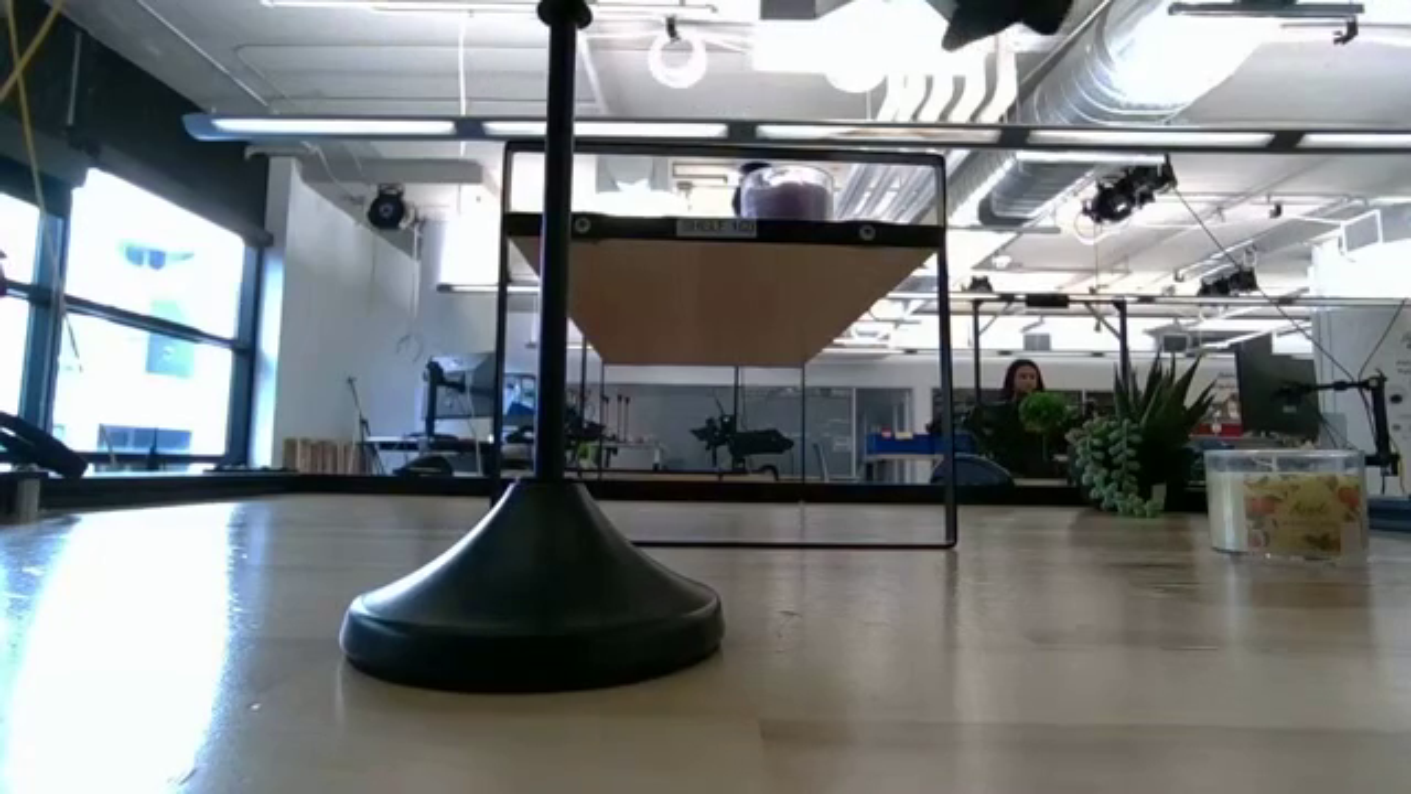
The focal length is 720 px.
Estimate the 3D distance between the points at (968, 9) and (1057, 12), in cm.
7.4
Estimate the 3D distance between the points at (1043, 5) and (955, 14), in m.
0.052
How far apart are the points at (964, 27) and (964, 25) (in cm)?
0.1
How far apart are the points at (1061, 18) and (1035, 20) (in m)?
0.024
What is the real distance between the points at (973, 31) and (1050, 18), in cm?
9.6
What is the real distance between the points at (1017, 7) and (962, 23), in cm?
2.9
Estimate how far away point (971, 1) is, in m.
0.381
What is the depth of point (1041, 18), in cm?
43.6
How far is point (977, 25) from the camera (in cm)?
37.7
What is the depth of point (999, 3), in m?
0.378
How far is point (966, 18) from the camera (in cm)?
37.9
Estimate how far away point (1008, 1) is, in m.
0.378
